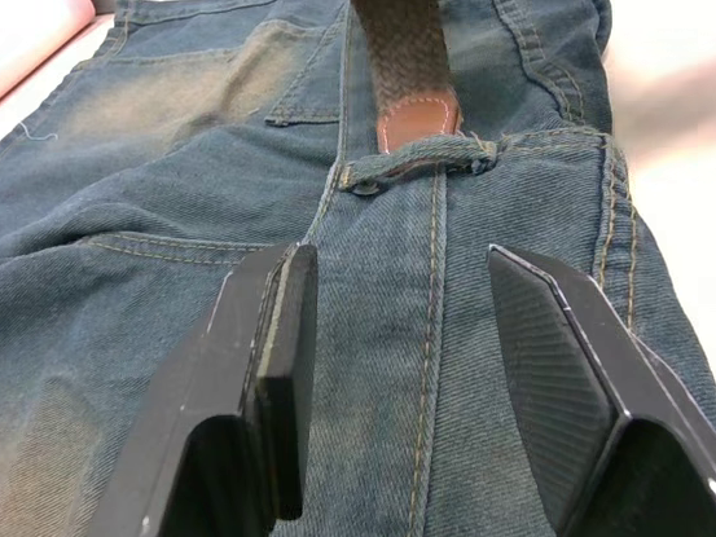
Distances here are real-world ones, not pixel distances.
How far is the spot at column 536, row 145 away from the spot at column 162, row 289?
14.9 cm.
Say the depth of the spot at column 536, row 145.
16.2 cm.
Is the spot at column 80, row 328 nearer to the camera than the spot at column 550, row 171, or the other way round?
The spot at column 550, row 171.
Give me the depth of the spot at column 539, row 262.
8.0 cm.
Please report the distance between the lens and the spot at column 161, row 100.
31.8 cm.
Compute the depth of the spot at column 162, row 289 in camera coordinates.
20.1 cm.
